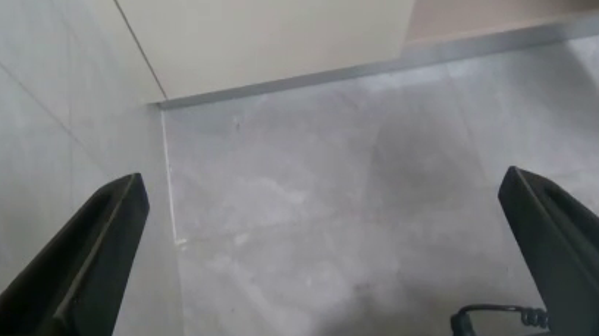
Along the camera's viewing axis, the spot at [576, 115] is 0.90 meters out.
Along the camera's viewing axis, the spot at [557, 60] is 0.95 meters out.
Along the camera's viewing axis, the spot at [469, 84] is 0.93 meters out.
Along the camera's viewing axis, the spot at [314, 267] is 0.80 meters out.
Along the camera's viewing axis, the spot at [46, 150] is 0.41 meters out.
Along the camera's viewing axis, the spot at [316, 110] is 0.91 meters out.
